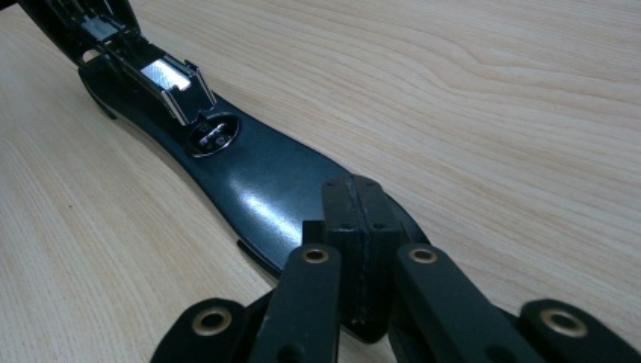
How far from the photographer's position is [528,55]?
0.173 metres

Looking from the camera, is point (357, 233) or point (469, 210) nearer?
point (357, 233)

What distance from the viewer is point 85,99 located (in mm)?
218

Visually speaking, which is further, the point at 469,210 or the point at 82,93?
the point at 82,93

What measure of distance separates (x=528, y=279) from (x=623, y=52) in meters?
0.137

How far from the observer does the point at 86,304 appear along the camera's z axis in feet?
0.425

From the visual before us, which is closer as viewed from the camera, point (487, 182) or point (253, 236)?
point (253, 236)

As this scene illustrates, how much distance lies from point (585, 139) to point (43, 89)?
32.9 centimetres

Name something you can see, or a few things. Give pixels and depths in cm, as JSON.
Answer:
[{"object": "black stapler", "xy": [250, 177], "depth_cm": 13.3}, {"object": "wooden table", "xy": [490, 97], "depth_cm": 16.0}]

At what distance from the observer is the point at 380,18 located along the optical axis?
0.218 meters

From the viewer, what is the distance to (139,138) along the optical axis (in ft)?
0.608

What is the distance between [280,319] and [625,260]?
120mm

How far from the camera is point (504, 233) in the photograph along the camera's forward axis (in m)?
0.120

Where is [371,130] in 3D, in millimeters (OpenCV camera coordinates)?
(25, -24, 160)

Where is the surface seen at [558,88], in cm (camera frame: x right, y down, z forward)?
(11.4, -4.4, 15.6)

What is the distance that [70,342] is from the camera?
0.121 meters

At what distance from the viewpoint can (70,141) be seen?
193 millimetres
